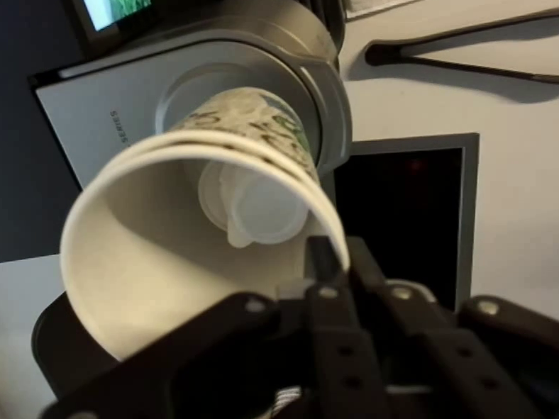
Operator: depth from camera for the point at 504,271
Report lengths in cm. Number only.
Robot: 70.1
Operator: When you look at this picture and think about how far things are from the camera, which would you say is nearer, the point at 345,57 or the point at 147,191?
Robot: point at 147,191
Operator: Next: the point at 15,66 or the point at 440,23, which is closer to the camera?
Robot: point at 15,66
